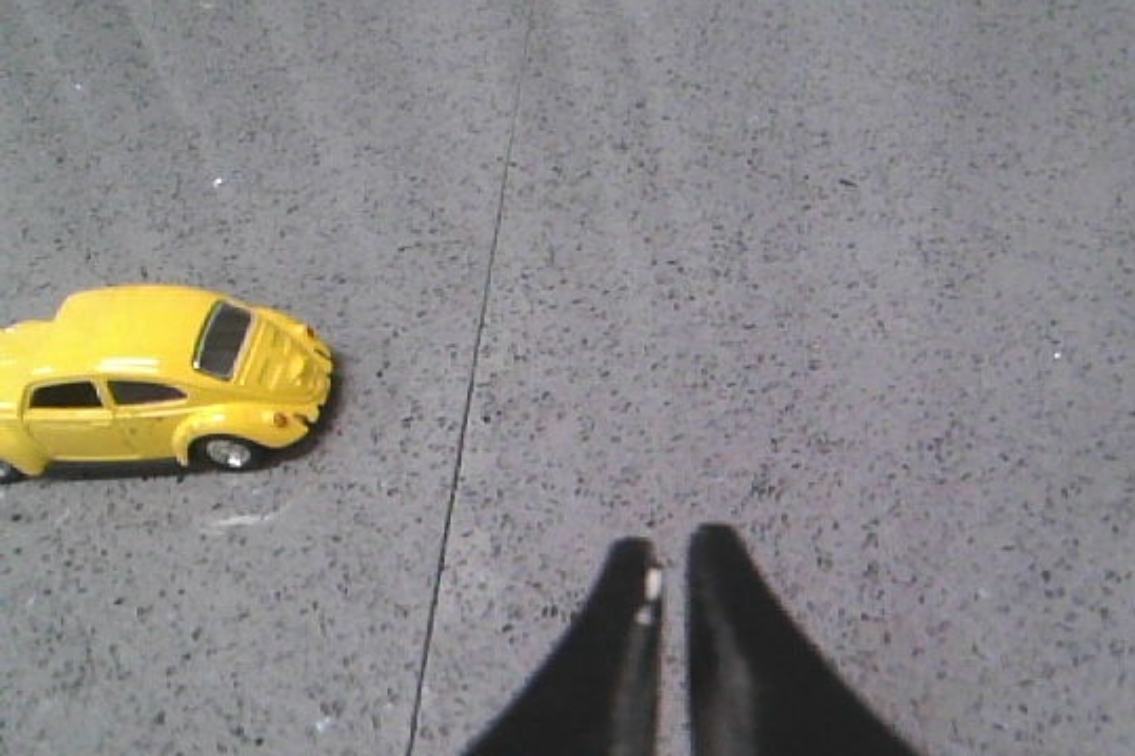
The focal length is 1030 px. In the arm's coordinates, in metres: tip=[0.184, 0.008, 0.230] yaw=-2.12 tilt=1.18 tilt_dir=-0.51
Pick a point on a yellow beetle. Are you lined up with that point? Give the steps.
Yellow beetle: at (180, 373)
Spot straight below the gripper: below the image
Offset right in the image ≈ -0.141 m
Offset up in the image ≈ 0.129 m
Image right, in the arm's axes = (cos(yaw), sin(yaw)) = (cos(-2.12), sin(-2.12)) = (-0.522, -0.853)
Image up, in the arm's axes = (-sin(yaw), cos(yaw)) = (0.853, -0.522)
Move = offset right * image right + offset up * image up = -0.141 * (-0.522, -0.853) + 0.129 * (0.853, -0.522) = (0.184, 0.053) m
Target = tip + move = (0.184, 0.008) + (0.184, 0.053) = (0.368, 0.061) m
Length of the move = sqrt(0.184^2 + 0.053^2) = 0.191 m
Lined up (within 0.02 m)? 0.191 >= 0.02, so no
